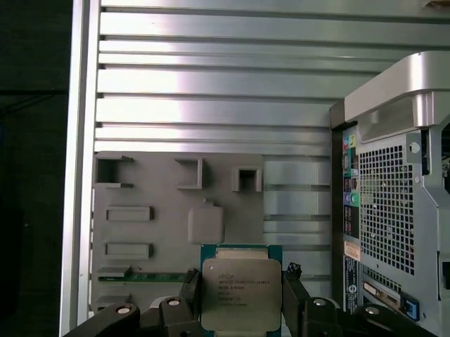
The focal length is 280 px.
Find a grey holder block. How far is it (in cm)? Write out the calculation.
Pixel: (246, 177)
Edges: (231, 179), (261, 179)
Apparent span = 261 − 231 = 30 px
Real span ≈ 3.6 cm
Distance = focal length × real span ÷ apparent span = 280 × 3.6 ÷ 30 = 33.6 cm
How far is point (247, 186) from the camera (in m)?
0.354
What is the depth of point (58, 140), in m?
1.204
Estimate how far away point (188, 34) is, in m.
0.377
